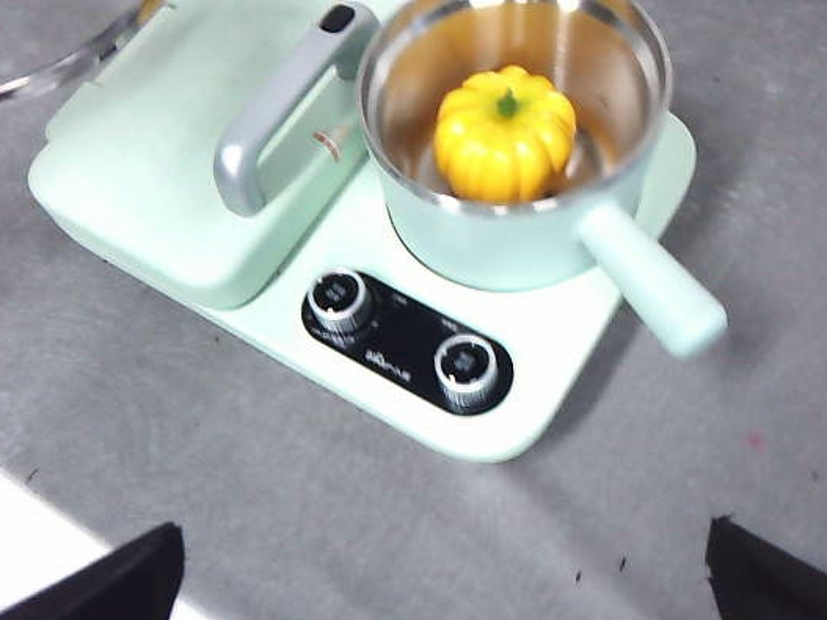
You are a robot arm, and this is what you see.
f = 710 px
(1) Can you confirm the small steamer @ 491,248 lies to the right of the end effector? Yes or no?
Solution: yes
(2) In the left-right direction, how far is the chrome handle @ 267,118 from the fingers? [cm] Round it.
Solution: left: 10
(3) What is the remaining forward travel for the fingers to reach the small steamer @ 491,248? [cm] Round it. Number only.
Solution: 26
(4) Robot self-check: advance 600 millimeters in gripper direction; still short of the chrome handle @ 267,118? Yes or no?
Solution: no
